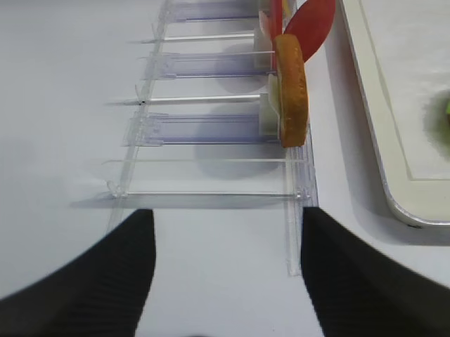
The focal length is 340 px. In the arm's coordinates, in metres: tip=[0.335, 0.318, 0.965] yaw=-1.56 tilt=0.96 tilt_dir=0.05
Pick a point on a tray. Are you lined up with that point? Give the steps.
Tray: pixel (394, 176)
Where the gripper would land, going straight down: (238, 310)
Gap right in the image ≈ 0.141 m
Gap up in the image ≈ 0.106 m
Image right, in the arm's axes = (cos(yaw), sin(yaw)) = (cos(-1.56), sin(-1.56)) = (0.011, -1.000)
Image up, in the arm's axes = (-sin(yaw), cos(yaw)) = (1.000, 0.011)
Move = gap right × image right + gap up × image up = 0.141 × (0.011, -1.000) + 0.106 × (1.000, 0.011) = (0.108, -0.140) m
New position = tip + move = (0.335, 0.318) + (0.108, -0.140) = (0.443, 0.178) m
Distance to move = √(0.108² + (-0.140)²) = 0.177 m
Lined up (within 0.02 m)? 0.177 ≥ 0.02, so no
